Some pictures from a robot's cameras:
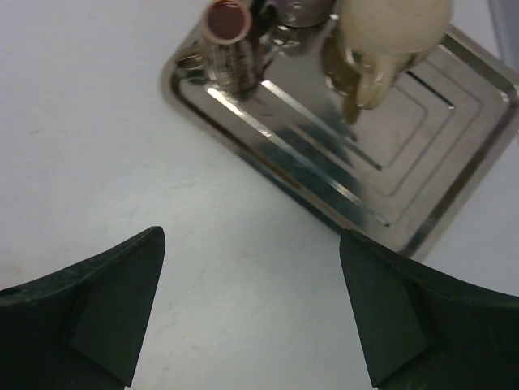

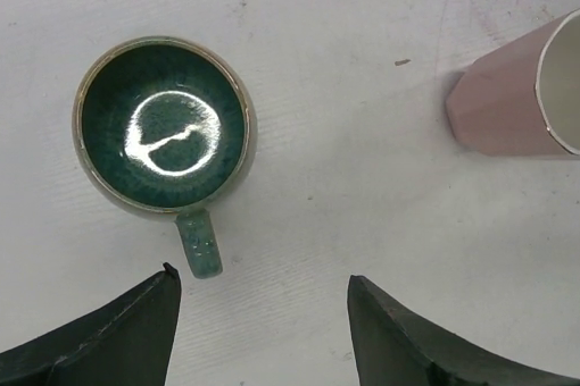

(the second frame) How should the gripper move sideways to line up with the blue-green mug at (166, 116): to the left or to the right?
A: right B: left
B
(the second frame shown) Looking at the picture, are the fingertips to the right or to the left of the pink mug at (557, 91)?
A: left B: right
A
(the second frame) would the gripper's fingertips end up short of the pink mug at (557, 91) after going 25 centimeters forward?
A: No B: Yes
A
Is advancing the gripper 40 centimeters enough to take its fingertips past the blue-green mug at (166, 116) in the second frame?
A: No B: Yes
B
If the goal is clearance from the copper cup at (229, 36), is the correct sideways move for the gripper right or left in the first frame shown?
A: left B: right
B
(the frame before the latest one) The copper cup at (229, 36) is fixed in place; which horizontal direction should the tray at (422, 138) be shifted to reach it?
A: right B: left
B
